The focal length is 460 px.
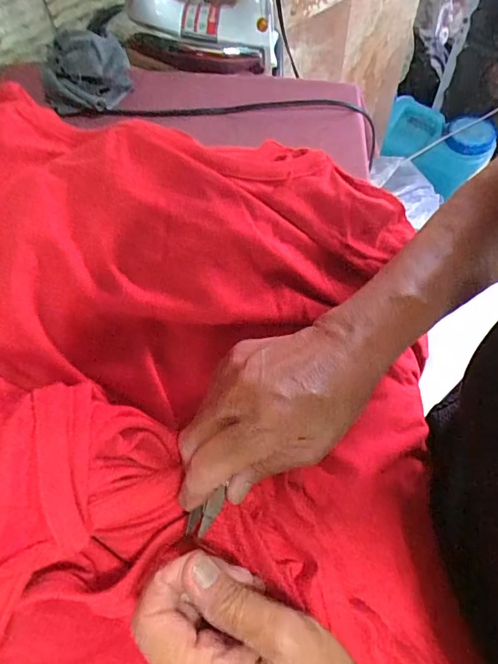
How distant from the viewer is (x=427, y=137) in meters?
1.238

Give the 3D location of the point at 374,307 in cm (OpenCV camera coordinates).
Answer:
(7.9, -1.5, 28.9)

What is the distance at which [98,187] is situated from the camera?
0.275m

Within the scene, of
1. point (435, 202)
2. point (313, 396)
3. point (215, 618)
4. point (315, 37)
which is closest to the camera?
point (215, 618)

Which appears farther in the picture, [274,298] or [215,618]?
[274,298]

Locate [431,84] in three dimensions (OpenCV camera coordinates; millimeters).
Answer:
(597, -808, 1501)

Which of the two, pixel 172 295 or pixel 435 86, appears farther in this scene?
pixel 435 86

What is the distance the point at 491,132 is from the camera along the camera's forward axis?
1159mm

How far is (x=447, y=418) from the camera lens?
14.46 inches

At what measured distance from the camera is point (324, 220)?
0.332 meters

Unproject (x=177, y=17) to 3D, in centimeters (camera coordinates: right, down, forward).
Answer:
(-9.2, -40.4, 58.9)

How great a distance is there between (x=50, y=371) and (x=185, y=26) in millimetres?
537

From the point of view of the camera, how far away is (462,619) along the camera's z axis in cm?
30.8

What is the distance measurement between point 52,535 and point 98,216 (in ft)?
0.568

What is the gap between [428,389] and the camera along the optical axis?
56.6cm

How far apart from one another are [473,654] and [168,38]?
2.368 ft

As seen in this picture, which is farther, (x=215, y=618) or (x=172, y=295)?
(x=172, y=295)

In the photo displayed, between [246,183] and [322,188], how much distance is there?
0.057 m

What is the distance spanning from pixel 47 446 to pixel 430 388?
467 mm

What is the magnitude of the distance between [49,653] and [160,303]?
0.648 ft

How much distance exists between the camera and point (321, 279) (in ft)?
1.132

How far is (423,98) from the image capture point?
1564mm

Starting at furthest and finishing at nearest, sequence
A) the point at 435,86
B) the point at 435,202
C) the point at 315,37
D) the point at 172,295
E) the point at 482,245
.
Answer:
the point at 435,86
the point at 435,202
the point at 315,37
the point at 482,245
the point at 172,295
